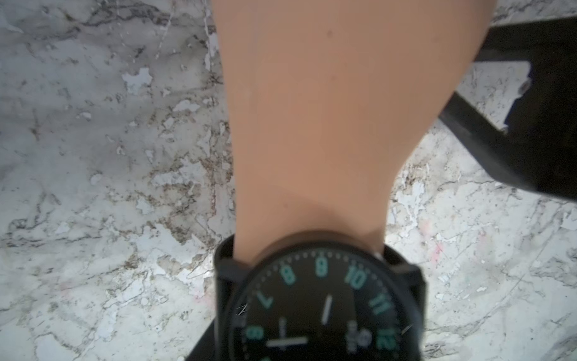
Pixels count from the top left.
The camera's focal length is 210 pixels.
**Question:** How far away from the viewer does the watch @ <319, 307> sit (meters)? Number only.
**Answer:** 0.053

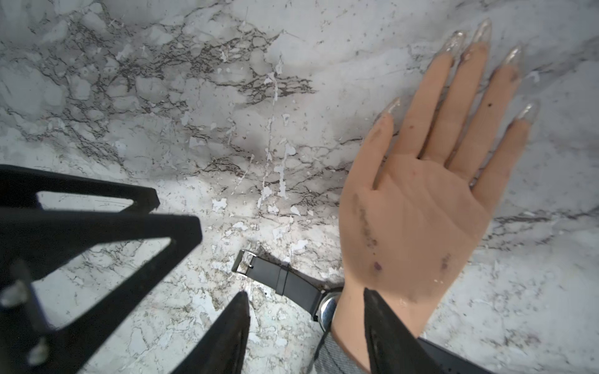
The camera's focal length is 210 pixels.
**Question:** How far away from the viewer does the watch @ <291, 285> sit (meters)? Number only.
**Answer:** 0.179

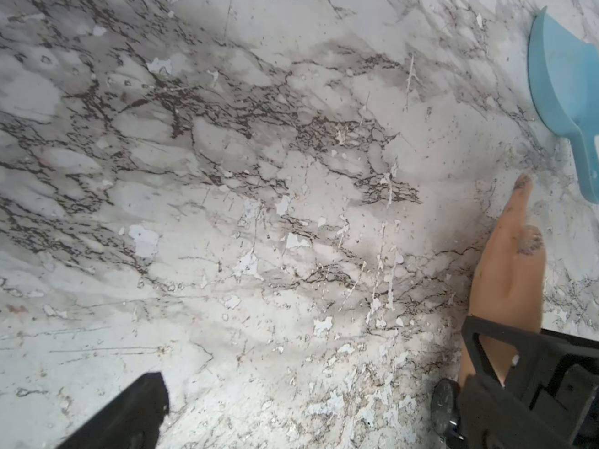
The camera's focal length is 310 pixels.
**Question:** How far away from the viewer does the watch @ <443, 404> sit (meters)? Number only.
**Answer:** 0.251

